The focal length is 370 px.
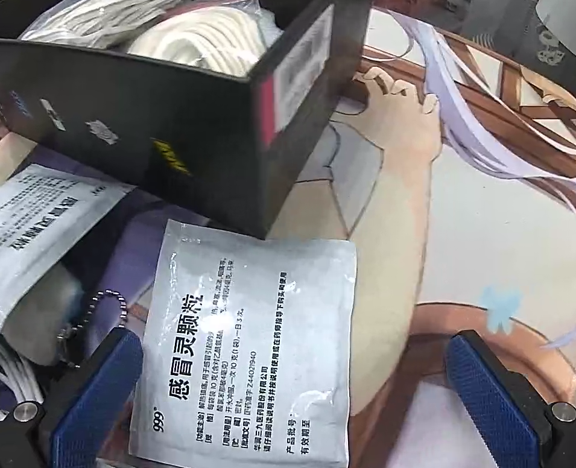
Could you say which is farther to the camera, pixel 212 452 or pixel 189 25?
pixel 189 25

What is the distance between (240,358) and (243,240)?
0.143ft

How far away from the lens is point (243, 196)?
0.375 feet

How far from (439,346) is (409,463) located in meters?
0.04

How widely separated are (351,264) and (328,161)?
0.05 m

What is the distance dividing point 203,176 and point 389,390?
3.66 inches

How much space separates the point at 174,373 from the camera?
0.377 feet

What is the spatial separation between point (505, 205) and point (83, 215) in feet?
0.57

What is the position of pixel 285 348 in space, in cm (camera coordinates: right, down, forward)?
(-0.1, 3.8, 11.9)

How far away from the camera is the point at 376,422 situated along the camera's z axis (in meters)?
0.11

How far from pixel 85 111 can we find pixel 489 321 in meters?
0.17

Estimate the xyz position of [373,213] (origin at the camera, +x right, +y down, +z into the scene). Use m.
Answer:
(0.034, -0.008, 0.144)

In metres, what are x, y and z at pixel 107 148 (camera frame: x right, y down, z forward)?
(-0.069, -0.033, 0.127)

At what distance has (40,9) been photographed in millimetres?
145

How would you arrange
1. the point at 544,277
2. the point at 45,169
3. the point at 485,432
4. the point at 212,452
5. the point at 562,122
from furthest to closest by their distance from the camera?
the point at 562,122
the point at 45,169
the point at 544,277
the point at 212,452
the point at 485,432

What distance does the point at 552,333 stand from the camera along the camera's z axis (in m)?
0.12

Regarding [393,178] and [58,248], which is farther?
[393,178]

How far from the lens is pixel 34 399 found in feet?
0.33

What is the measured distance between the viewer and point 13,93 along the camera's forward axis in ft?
0.41

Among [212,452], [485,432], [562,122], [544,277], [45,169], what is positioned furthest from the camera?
[562,122]

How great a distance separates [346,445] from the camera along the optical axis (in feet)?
0.34

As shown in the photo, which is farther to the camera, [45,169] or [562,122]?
[562,122]

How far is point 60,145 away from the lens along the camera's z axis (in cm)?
14.8
